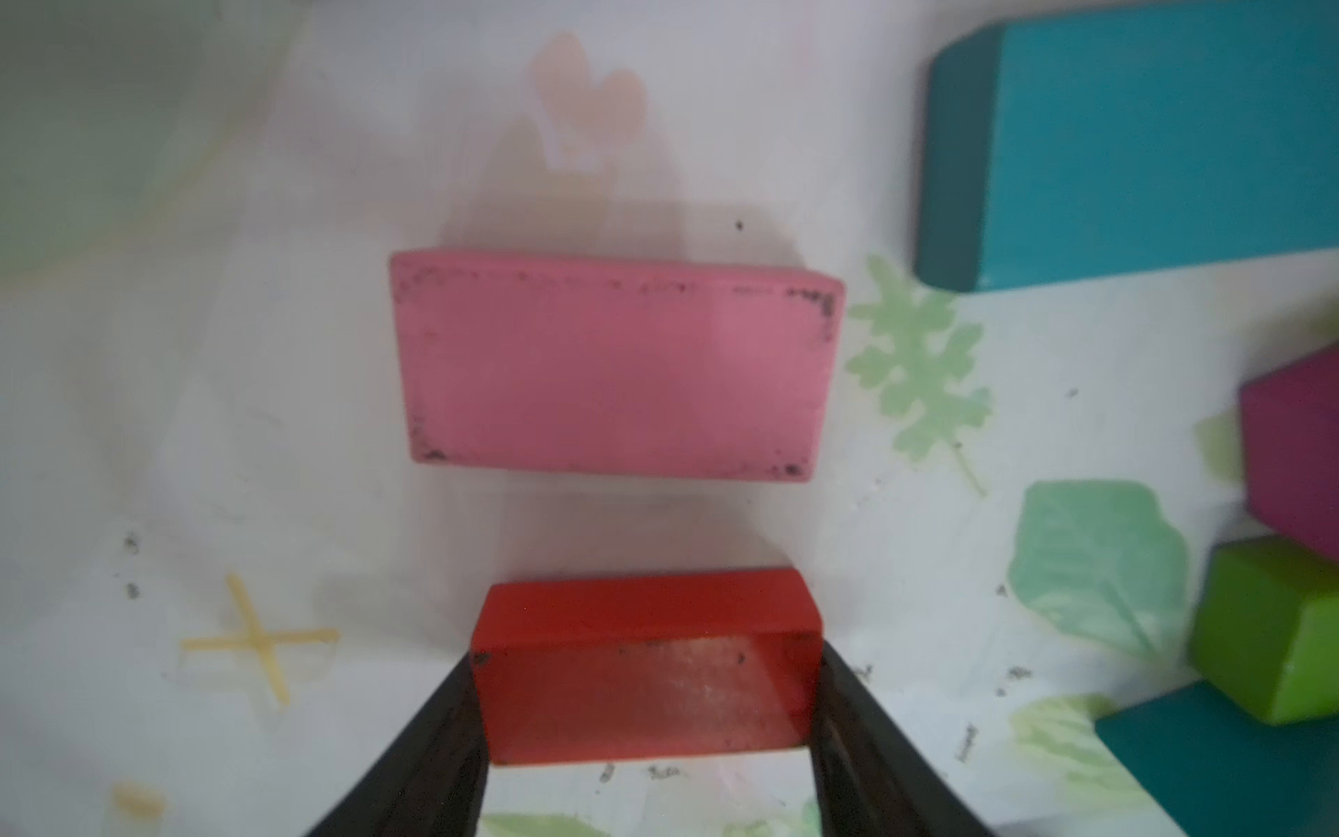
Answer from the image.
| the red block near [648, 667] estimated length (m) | 0.060 |
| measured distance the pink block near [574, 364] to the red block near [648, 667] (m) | 0.051 |
